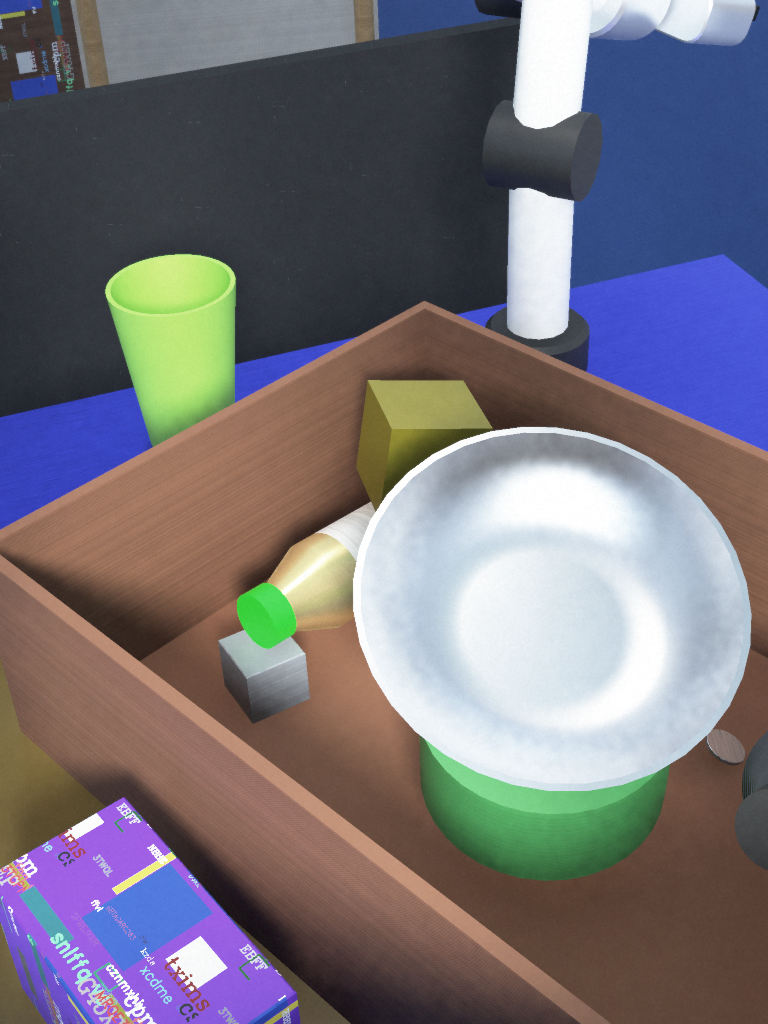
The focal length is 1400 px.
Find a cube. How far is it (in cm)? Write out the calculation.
Location: (263, 675)
Opposite edges: (253, 641), (282, 710)
Apparent size = sqrt((282 - 253)^2 + (710 - 641)^2) = 75 px
Real size ≈ 3.8 cm
Depth = focal length * real size / apparent size = 1400 * 3.8 / 75 = 70.9 cm
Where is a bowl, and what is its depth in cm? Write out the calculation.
Location: (552, 609)
Opposite edges: (354, 609), (750, 609)
Apparent size = 750 - 354 = 396 px
Real size ≈ 16.4 cm
Depth = focal length * real size / apparent size = 1400 * 16.4 / 396 = 58.0 cm
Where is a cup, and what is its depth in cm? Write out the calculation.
Location: (176, 345)
Opposite edges: (126, 360), (234, 327)
Apparent size = sqrt((234 - 126)^2 + (360 - 327)^2) = 113 px
Real size ≈ 6.9 cm
Depth = focal length * real size / apparent size = 1400 * 6.9 / 113 = 85.5 cm
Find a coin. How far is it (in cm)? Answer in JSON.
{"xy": [725, 747], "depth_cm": 66.9}
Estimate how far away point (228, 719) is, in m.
0.70
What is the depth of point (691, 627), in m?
0.60
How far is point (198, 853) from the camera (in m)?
0.61
